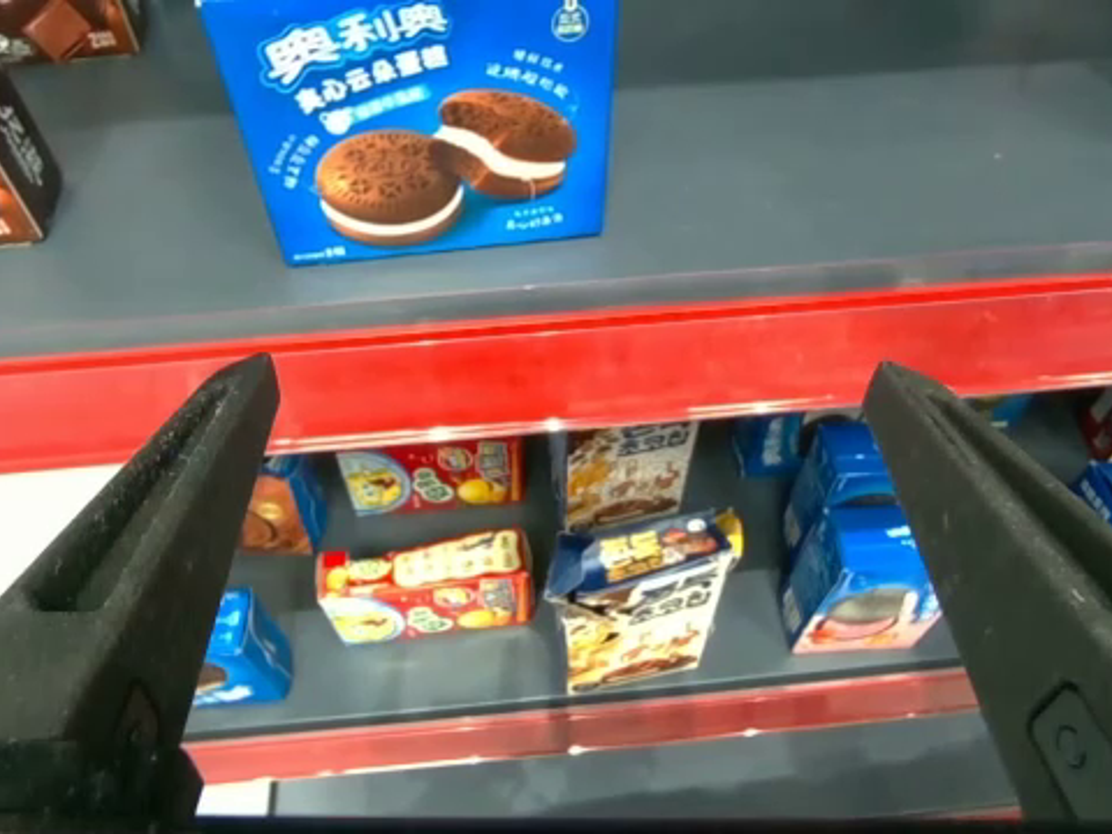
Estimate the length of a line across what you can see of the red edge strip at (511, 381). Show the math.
True size ≈ 4.0 cm
Opposite edges: (507, 317), (516, 433)
Size in the image = √((516 − 507)² + (433 − 317)²) = 116 px
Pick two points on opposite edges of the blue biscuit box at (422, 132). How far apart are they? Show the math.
True size ≈ 11.0 cm
Opposite edges: (242, 132), (608, 132)
Size in the image = 608 − 242 = 366 px
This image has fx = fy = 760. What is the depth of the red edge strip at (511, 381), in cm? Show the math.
Depth = focal length × true size / size in the image = 760 × 4.0 / 116 = 26.2 cm
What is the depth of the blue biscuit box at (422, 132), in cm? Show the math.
Depth = focal length × true size / size in the image = 760 × 11.0 / 366 = 22.8 cm
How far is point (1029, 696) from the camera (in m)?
0.086
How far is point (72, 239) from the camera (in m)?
0.273
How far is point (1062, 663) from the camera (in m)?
0.081
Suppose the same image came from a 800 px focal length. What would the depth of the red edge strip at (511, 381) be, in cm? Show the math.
Depth = focal length × true size / size in the image = 800 × 4.0 / 116 = 27.6 cm
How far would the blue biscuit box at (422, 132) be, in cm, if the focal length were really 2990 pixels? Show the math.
Depth = focal length × true size / size in the image = 2990 × 11.0 / 366 = 89.9 cm
